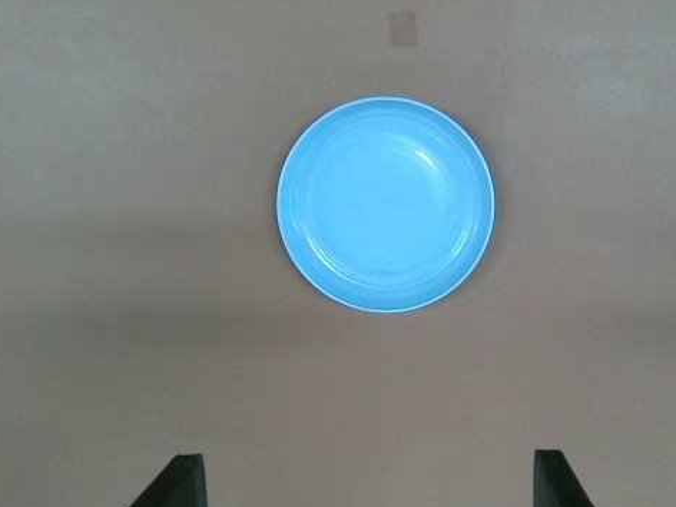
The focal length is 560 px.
Query: How much more forward travel do the fingers need to be level with the blue plate at column 385, row 185? (Unit: m) Number only.
Result: 0.368
Query: Quick one: in the hand's frame, is the blue plate at column 385, row 185 up or down from the tool line, and how far? (Unit: m)
Result: 0.096 up
